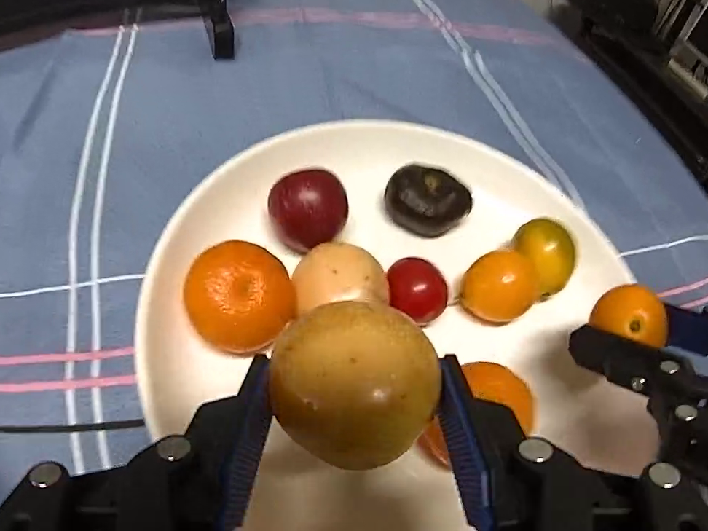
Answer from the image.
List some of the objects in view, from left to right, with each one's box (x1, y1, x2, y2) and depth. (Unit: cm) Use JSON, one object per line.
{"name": "beige round fruit", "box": [270, 301, 441, 470], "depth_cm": 10.0}
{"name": "beige round fruit", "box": [292, 242, 389, 314], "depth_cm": 18.6}
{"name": "red cherry tomato", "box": [387, 257, 449, 326], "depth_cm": 19.6}
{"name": "beige round fruit", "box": [512, 218, 577, 298], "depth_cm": 21.7}

